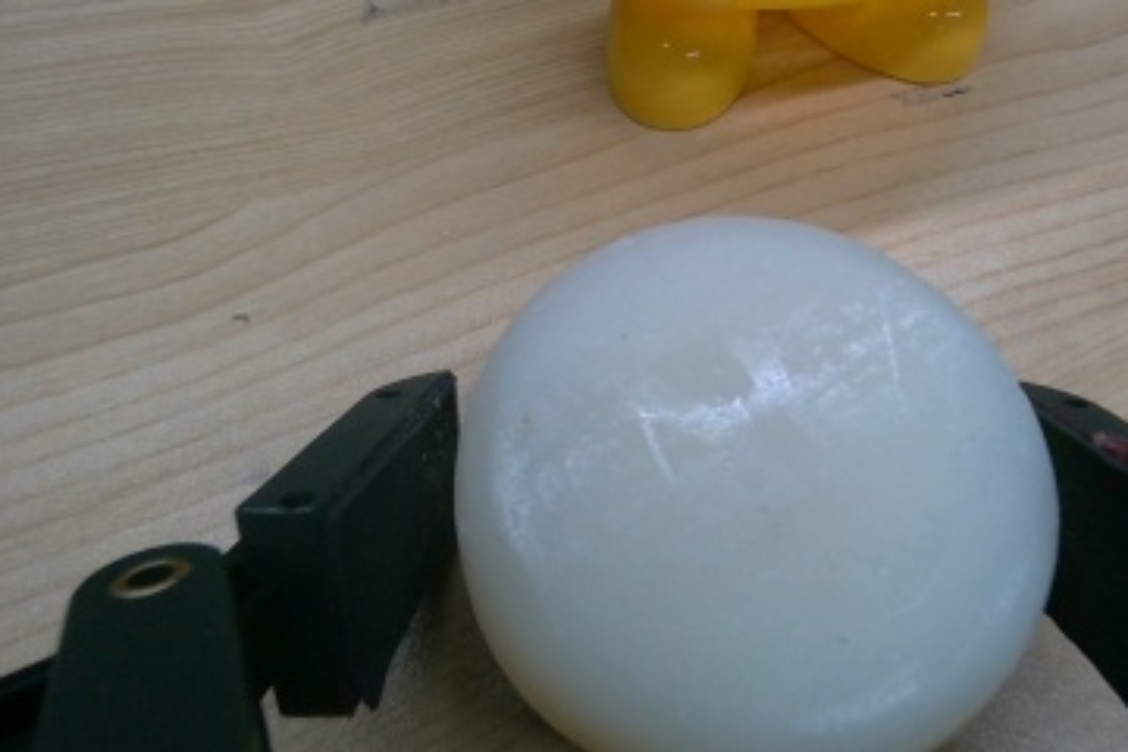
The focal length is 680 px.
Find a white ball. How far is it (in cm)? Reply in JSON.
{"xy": [759, 499], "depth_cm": 6.4}
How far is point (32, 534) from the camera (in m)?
0.10
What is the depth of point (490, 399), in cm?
7.2
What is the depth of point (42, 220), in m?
0.12
